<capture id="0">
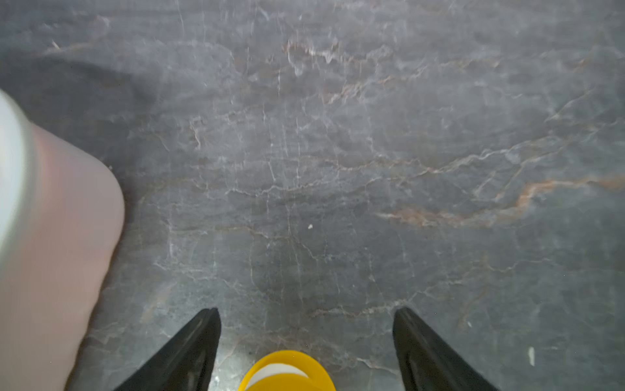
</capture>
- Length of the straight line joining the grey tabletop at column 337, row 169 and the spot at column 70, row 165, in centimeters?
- The distance from the grey tabletop at column 337, row 169 to the spot at column 70, row 165 is 13.8 cm.
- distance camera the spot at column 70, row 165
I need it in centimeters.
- The distance from the camera to the spot at column 70, row 165 is 10.1 cm.
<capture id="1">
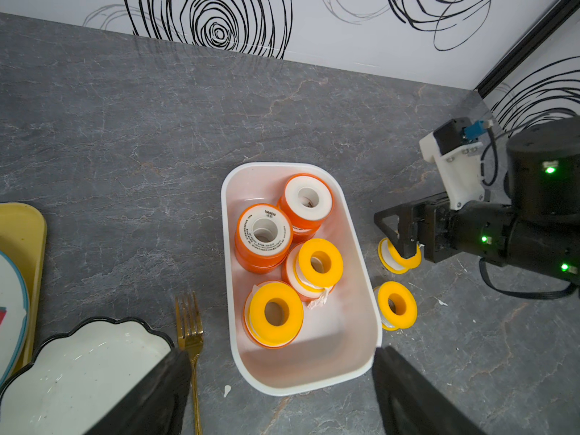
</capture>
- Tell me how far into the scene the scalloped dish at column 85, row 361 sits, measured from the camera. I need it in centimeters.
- From the lens, the scalloped dish at column 85, row 361 is about 22.8 cm away.
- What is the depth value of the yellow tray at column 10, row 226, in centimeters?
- Along the camera's viewing axis, the yellow tray at column 10, row 226 is 26.3 cm out.
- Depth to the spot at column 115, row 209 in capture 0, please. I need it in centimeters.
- In camera coordinates, the spot at column 115, row 209 in capture 0 has a depth of 12.6 cm.
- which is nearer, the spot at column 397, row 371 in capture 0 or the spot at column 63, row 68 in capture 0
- Looking at the spot at column 397, row 371 in capture 0 and the spot at column 63, row 68 in capture 0, what sits nearer the lens is the spot at column 397, row 371 in capture 0.
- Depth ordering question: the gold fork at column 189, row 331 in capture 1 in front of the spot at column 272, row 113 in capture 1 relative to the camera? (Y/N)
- Y
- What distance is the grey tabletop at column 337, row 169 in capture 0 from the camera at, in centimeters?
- The depth of the grey tabletop at column 337, row 169 in capture 0 is 14.7 cm.
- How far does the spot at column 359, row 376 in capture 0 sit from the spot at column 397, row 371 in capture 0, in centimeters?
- The actual distance between the spot at column 397, row 371 in capture 0 and the spot at column 359, row 376 in capture 0 is close to 2.2 cm.
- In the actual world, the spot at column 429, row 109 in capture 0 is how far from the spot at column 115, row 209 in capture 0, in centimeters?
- From the spot at column 429, row 109 in capture 0 to the spot at column 115, row 209 in capture 0 it is 21.2 cm.
